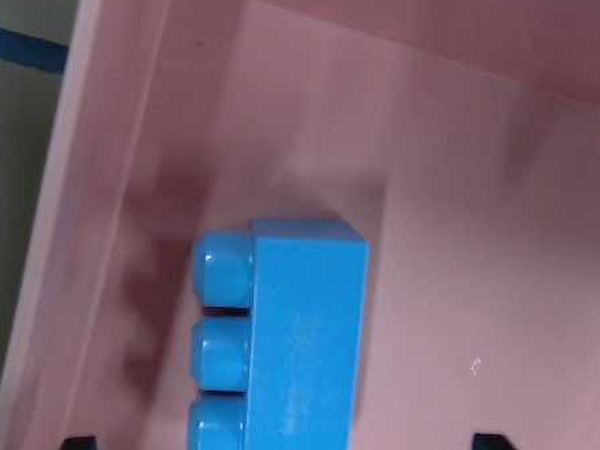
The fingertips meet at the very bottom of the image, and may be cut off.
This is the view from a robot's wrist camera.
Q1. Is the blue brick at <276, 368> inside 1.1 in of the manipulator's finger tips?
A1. No.

